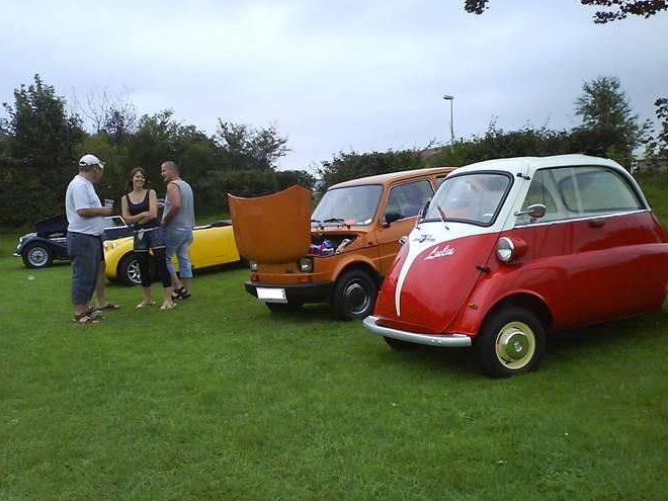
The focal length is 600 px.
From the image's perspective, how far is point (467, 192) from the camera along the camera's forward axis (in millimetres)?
5285

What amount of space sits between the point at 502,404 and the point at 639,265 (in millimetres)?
2041

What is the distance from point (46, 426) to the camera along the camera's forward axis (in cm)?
388

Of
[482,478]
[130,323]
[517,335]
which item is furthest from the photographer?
[130,323]

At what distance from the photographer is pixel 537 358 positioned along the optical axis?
181 inches

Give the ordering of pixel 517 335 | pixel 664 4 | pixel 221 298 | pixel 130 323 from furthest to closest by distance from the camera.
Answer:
pixel 664 4, pixel 221 298, pixel 130 323, pixel 517 335

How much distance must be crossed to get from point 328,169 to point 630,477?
62.3ft

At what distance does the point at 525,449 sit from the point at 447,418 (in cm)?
60

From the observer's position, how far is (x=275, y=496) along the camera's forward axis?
2.89 metres

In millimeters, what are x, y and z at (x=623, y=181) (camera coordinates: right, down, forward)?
(2637, -625, 5504)

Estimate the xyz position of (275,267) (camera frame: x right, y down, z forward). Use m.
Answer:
(-0.65, 0.19, 6.73)

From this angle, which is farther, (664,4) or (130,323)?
(664,4)

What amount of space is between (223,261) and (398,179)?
17.1 feet

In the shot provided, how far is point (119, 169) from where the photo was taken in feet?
89.0

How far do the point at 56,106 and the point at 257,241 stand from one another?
86.1 ft

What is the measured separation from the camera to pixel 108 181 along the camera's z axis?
88.4 ft

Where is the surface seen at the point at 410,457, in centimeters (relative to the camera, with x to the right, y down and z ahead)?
(41, 112, 324)

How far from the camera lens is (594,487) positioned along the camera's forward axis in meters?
2.85

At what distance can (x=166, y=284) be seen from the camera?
25.7ft

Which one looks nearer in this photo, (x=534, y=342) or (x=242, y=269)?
(x=534, y=342)

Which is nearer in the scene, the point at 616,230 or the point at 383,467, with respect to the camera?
the point at 383,467

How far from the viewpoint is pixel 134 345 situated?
5931mm

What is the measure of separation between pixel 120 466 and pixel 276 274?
11.9ft
